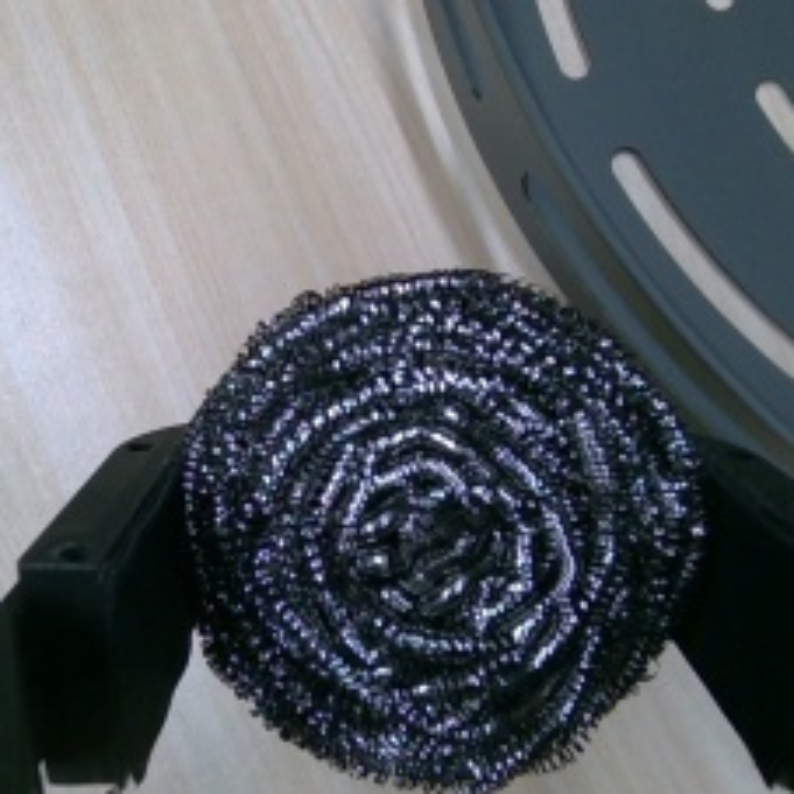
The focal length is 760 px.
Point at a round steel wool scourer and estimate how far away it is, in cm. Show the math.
Position in the image: (442, 463)
Edge pixels: (229, 373), (638, 680)
Apparent size = sqrt((638 - 229)^2 + (680 - 373)^2) = 511 px
Physical size ≈ 5.5 cm
Depth = focal length * physical size / apparent size = 760 * 5.5 / 511 = 8.2 cm
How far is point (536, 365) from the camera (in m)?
0.078
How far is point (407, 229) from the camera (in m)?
0.188
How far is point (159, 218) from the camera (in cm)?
18.8
